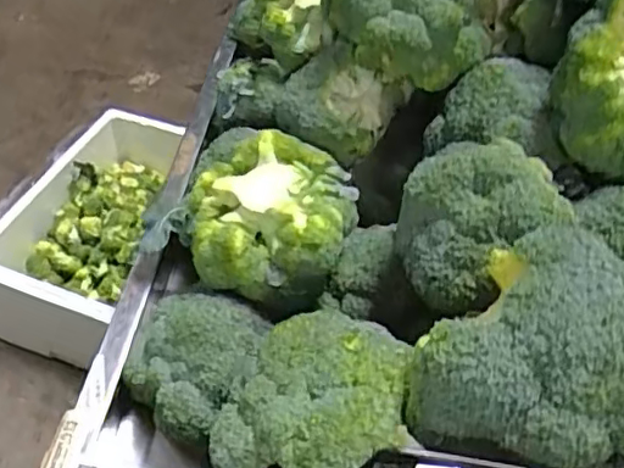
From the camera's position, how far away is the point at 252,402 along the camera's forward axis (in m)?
0.375

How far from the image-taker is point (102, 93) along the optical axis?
83.43 inches

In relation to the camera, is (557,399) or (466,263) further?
(466,263)

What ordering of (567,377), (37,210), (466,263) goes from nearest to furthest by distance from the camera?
(567,377) → (466,263) → (37,210)

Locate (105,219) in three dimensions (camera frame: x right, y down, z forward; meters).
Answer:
(-0.461, -0.031, 1.544)

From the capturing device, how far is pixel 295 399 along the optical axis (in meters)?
0.359

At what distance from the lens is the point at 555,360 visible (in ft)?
1.006

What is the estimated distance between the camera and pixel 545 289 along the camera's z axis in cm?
31.6

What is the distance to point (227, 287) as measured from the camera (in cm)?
48.0

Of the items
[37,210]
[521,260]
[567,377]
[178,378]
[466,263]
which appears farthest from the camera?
[37,210]

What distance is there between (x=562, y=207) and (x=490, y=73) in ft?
0.520

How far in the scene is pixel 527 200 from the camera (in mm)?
403

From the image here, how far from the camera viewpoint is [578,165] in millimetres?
498

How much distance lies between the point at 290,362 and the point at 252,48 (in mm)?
519

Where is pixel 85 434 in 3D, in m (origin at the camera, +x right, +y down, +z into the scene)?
(-0.147, 0.131, 0.449)

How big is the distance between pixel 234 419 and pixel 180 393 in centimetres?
7.7

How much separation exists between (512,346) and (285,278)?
0.603 feet

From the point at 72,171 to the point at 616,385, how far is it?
142.7 cm

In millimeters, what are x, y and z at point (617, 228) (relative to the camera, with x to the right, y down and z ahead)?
(182, -3, 431)

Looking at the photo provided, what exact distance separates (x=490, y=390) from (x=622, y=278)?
0.084m

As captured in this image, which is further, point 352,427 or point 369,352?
point 369,352

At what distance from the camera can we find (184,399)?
441 millimetres

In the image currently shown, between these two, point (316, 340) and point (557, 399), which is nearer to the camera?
point (557, 399)
